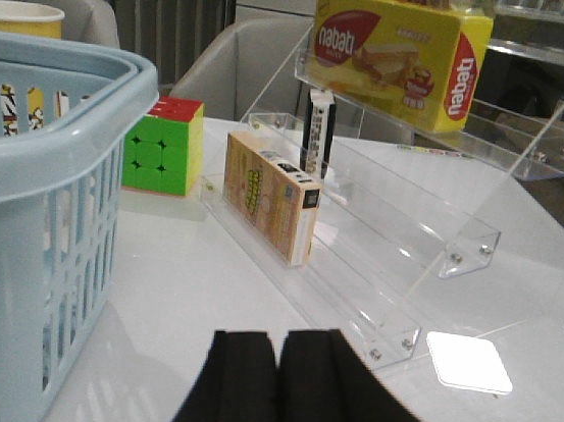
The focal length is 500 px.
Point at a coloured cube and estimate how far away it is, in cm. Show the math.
Pixel: (164, 145)
Edge pixels: (159, 192), (168, 97)
Size in the image = √((168 − 159)² + (192 − 97)²) = 95 px
Physical size ≈ 11.7 cm
Depth = focal length × physical size ÷ size in the image = 500 × 11.7 ÷ 95 = 61.6 cm
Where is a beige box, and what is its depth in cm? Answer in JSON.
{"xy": [275, 196], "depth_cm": 47.9}
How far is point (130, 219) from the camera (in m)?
0.534
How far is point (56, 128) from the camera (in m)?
0.205
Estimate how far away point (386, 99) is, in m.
0.464
